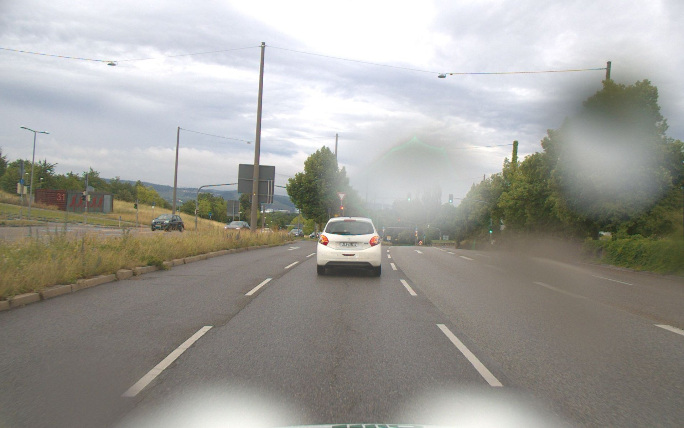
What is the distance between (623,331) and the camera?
796 cm

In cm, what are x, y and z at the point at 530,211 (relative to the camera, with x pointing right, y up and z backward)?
(1374, -7, -4322)

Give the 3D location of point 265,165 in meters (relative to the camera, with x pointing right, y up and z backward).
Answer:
(-5.24, 2.77, -36.84)

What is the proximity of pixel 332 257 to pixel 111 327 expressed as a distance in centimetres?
694

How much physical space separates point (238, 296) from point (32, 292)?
3.39m

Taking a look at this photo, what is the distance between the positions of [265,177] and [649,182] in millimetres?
21836

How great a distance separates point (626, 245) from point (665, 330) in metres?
18.7

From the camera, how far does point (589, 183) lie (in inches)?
1219

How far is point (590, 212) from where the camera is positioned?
30960 mm

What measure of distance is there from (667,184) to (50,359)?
29.9m

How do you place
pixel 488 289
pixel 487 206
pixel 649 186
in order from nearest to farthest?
pixel 488 289 < pixel 649 186 < pixel 487 206

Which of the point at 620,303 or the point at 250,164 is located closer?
the point at 620,303

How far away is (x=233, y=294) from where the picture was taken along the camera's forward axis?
35.1 ft

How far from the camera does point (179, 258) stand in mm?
17228

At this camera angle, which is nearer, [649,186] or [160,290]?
[160,290]

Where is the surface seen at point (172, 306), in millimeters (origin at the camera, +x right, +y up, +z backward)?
(-2784, -1457, -9165)

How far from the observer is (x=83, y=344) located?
6.52 m

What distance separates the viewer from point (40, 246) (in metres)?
12.3

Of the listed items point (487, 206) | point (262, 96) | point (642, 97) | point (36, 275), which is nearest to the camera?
point (36, 275)

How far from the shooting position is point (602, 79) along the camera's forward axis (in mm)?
31889

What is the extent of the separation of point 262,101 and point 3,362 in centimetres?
3193

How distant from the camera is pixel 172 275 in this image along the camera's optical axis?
46.3 feet

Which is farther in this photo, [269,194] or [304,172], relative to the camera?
[304,172]
